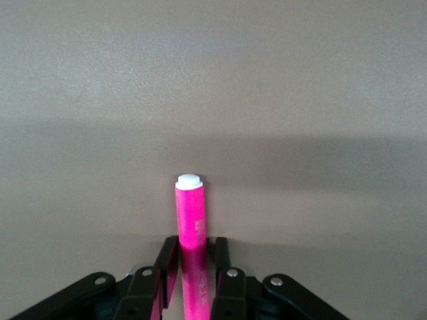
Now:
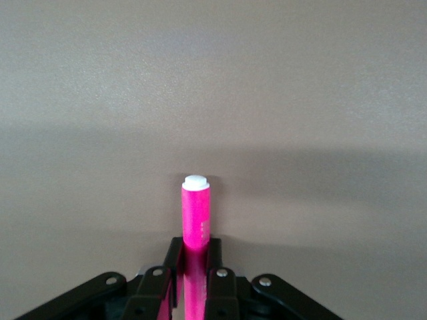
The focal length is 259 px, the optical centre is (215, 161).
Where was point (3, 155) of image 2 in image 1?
out of view
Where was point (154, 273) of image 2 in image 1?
on the gripper
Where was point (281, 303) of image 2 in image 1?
on the gripper
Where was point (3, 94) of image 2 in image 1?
out of view
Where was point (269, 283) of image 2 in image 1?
on the gripper
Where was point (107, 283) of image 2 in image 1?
on the gripper
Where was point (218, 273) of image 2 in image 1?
on the gripper
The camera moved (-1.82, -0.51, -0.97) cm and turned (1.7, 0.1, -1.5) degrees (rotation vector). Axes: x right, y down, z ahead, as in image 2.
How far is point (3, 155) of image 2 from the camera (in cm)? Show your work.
Same point in image 1: out of view, so can't triangulate
Depth by eye ≈ 16.6 cm
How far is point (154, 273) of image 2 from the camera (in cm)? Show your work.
Same point in image 1: it moves with the camera, so can't triangulate
Depth by eye ≈ 11.7 cm
